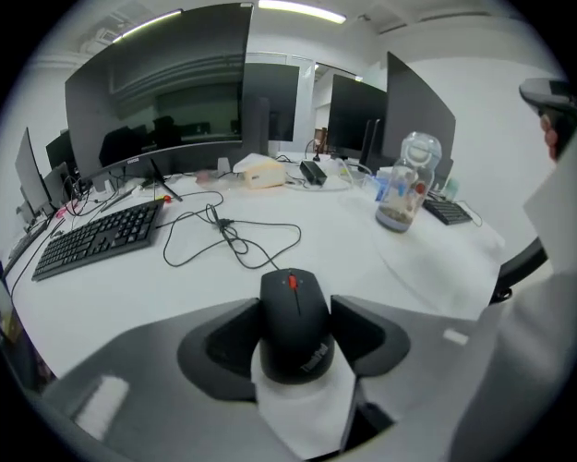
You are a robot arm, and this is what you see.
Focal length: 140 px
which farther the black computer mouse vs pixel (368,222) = Pixel (368,222)
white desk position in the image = (178,283)
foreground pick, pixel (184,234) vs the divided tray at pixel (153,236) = Divided tray not visible
